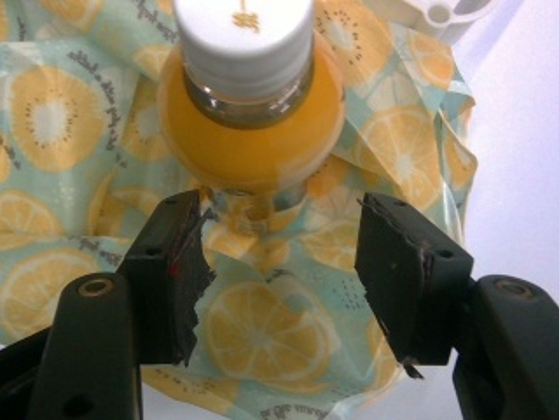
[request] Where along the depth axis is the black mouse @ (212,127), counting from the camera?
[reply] This image doesn't seem to have a black mouse in it.
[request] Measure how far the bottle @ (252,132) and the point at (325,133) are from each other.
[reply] 23 mm
